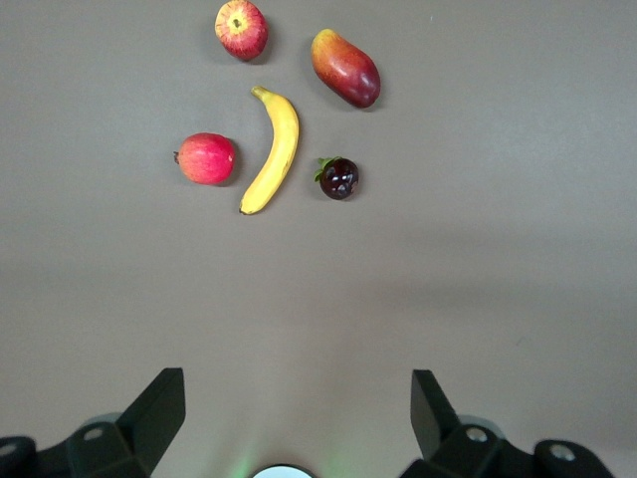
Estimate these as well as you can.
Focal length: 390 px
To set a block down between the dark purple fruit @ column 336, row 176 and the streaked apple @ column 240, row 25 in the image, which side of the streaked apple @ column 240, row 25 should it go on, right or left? Right
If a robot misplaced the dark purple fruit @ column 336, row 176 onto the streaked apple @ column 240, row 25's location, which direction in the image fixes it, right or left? Right
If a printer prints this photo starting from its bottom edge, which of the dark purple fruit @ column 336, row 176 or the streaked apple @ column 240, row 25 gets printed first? The dark purple fruit
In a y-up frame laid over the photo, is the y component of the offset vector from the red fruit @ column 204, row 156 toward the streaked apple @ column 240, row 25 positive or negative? Positive
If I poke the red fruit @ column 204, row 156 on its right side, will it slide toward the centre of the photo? No
